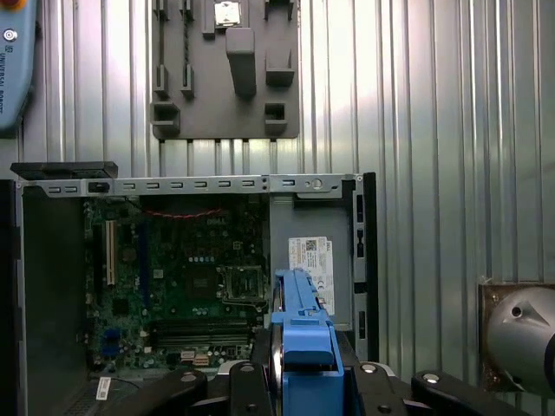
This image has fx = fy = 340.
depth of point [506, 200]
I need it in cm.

It's roughly 50.7 centimetres from the lens.

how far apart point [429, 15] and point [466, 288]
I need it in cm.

Looks like 40.9 centimetres.

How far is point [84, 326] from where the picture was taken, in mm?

Point [84, 326] sits about 459 millimetres away.

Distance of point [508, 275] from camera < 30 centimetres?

no

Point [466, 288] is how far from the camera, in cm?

Roughly 50.2 centimetres.

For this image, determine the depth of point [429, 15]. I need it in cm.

About 50.5 centimetres.

